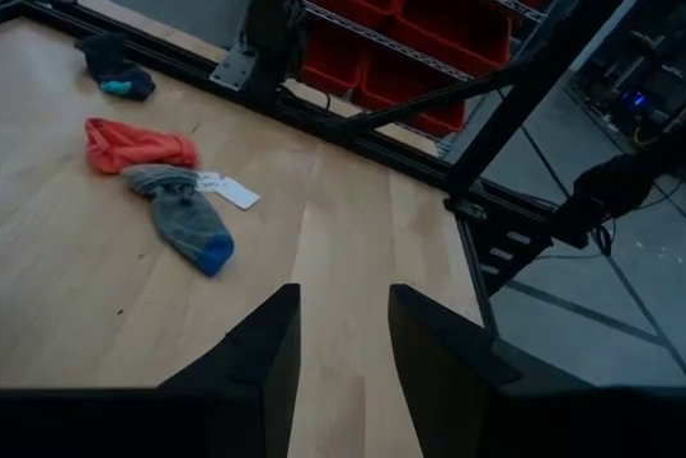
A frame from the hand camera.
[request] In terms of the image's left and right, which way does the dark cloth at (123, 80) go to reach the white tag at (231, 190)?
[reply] right
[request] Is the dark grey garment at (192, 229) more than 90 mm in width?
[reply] No.
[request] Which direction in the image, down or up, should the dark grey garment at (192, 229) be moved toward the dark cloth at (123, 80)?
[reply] up
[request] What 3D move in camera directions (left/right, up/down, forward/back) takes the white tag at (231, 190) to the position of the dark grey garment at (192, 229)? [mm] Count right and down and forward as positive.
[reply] -23, 48, -85
